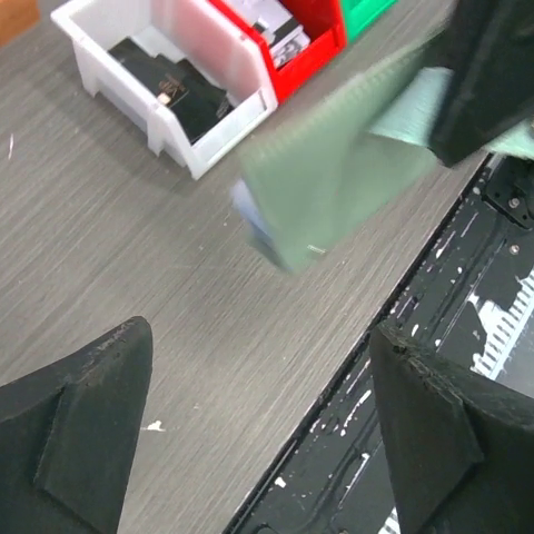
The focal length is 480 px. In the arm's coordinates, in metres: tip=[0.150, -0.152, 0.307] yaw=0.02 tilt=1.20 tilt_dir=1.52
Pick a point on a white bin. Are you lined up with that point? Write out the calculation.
White bin: pixel (179, 28)
Spot straight below the gripper: (199, 393)
Error right in the picture ≈ -0.039 m
Error up in the picture ≈ 0.360 m
Picture right, in the arm's axes = (cos(yaw), sin(yaw)) = (cos(0.02), sin(0.02)) = (1.000, 0.020)
Picture up, in the arm's axes = (-sin(yaw), cos(yaw)) = (-0.020, 1.000)
Move = error right × picture right + error up × picture up = -0.039 × (1.000, 0.020) + 0.360 × (-0.020, 1.000) = (-0.046, 0.359) m
New position = tip + move = (0.150, -0.152) + (-0.046, 0.359) = (0.104, 0.207) m
Length of the move = √((-0.046)² + 0.359²) = 0.362 m
Lined up (within 0.02 m)? 0.362 ≥ 0.02, so no
